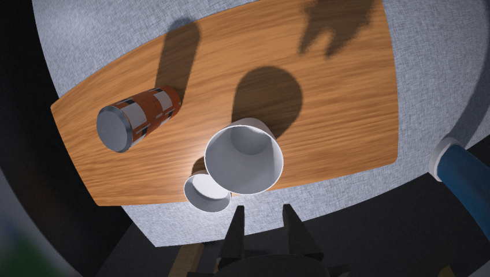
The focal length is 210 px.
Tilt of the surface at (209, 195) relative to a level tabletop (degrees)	0
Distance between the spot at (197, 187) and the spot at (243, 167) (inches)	4.3
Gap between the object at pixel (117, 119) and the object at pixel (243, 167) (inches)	2.7
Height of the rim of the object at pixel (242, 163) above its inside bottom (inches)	3.1
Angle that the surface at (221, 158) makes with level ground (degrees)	78
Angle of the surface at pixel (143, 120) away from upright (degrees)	0
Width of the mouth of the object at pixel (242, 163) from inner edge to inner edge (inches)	3.6
